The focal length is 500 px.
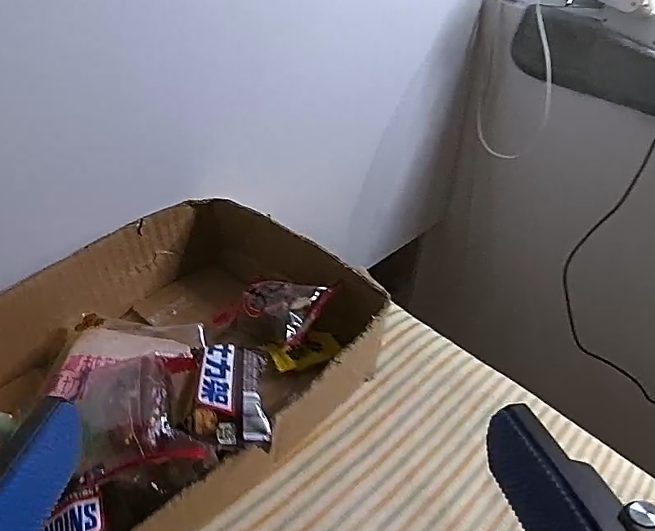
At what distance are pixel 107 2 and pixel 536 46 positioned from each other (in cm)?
44.1

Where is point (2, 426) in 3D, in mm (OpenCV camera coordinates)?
(-180, 91, 228)

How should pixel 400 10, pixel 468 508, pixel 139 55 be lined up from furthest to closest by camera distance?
pixel 400 10
pixel 139 55
pixel 468 508

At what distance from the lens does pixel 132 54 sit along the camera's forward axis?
10.30 inches

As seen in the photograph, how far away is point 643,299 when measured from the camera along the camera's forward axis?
490mm

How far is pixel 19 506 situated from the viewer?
71 millimetres

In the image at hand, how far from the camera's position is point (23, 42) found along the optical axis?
0.208m

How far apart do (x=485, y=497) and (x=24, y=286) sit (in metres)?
0.295

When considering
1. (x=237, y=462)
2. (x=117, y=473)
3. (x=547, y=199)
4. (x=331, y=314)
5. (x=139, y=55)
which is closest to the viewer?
(x=117, y=473)

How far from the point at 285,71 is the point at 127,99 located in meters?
0.131

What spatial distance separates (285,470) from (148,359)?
0.100 m

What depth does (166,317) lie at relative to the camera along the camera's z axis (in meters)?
0.328

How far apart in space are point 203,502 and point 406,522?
10.7 cm

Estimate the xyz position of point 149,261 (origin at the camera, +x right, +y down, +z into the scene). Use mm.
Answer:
(-124, -3, 336)

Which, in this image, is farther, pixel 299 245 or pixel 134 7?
pixel 299 245

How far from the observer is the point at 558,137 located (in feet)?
1.649

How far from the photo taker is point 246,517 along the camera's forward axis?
232 mm

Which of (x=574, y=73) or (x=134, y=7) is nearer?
(x=134, y=7)

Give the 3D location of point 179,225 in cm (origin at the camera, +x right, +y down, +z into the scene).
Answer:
(-10.4, -2.8, 34.6)

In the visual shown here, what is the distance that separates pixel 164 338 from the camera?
25.7 centimetres

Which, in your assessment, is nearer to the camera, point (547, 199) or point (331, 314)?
point (331, 314)

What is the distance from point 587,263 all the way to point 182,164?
450 millimetres

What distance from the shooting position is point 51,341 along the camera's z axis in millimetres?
289
